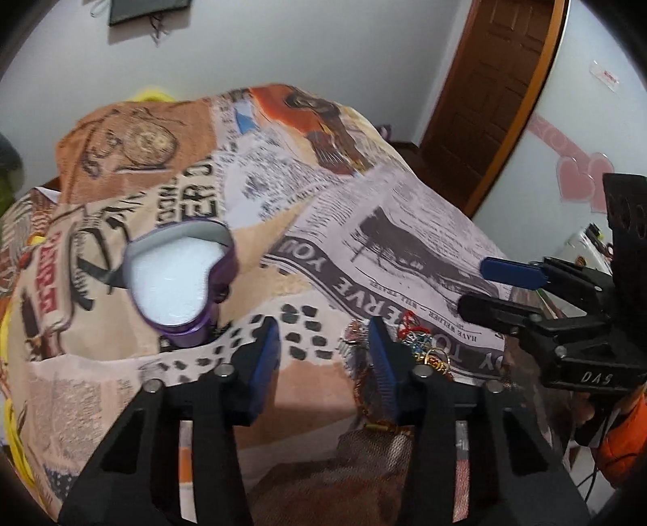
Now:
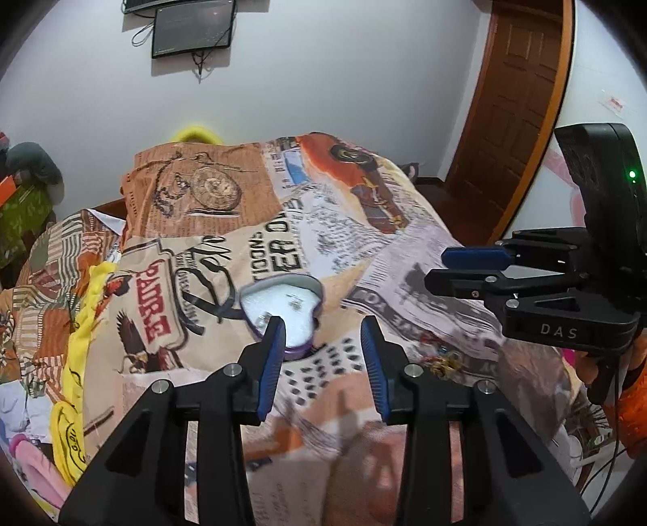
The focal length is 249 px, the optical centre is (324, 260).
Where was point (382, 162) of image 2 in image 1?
[346, 111]
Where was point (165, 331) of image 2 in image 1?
[53, 307]
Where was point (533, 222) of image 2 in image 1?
[516, 188]
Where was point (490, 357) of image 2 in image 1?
[492, 345]
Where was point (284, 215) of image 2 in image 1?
[211, 157]
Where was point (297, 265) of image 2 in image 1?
[213, 213]
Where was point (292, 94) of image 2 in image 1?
[255, 53]
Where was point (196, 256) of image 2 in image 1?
[106, 214]
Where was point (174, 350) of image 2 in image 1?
[59, 331]
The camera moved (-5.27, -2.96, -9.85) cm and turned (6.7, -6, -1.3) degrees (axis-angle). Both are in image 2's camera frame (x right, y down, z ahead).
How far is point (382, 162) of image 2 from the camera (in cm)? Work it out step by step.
Same point in image 1: (346, 111)
Lens distortion: too large to triangulate
Depth ≈ 73.3 cm
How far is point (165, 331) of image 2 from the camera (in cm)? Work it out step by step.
Same point in image 1: (53, 307)
Lens distortion: too large to triangulate
Depth ≈ 23.4 cm
